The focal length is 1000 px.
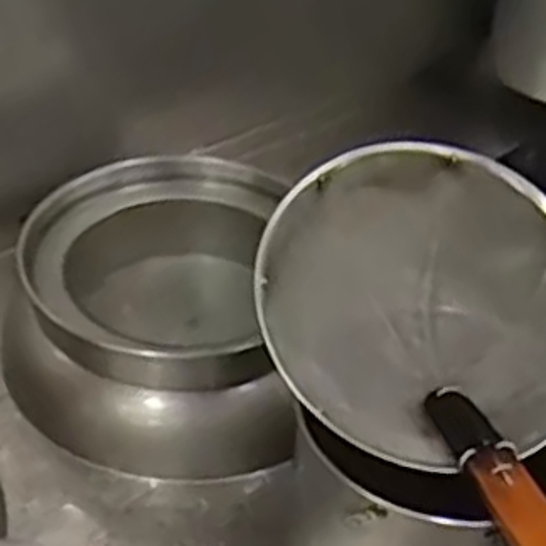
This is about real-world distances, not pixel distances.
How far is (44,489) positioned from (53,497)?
0.046 ft

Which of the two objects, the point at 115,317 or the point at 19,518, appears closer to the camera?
the point at 19,518

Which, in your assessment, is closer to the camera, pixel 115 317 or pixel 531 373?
pixel 531 373

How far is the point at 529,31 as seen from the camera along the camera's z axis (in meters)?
1.61

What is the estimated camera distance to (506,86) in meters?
1.66

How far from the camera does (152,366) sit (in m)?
1.03

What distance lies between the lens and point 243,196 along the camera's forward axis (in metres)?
1.15

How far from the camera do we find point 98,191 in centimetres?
110.1

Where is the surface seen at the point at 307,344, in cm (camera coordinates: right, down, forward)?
(2.8, 5.9, 81.2)

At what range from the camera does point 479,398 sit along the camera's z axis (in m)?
0.84

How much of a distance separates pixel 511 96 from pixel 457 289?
0.83 metres

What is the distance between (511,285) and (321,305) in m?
0.18

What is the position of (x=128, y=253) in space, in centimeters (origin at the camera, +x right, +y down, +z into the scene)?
(-16.0, -1.9, 114.0)

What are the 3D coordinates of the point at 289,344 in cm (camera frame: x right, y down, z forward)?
(1.3, 5.7, 79.2)

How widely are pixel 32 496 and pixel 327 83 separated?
44.83 inches

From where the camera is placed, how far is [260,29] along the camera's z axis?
1.92 metres

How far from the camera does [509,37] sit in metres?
1.64

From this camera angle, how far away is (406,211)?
2.990 feet

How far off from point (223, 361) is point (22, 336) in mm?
216

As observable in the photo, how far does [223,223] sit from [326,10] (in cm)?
82.4
